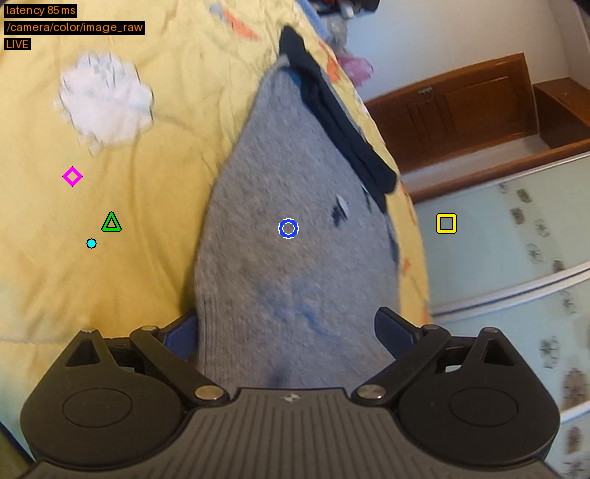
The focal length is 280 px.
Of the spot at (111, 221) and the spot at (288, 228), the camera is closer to the spot at (111, 221).
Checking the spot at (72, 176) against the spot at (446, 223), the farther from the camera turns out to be the spot at (446, 223).
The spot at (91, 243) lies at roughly 3.9 inches from the camera.
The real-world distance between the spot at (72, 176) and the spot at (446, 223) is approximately 66.0 inches.
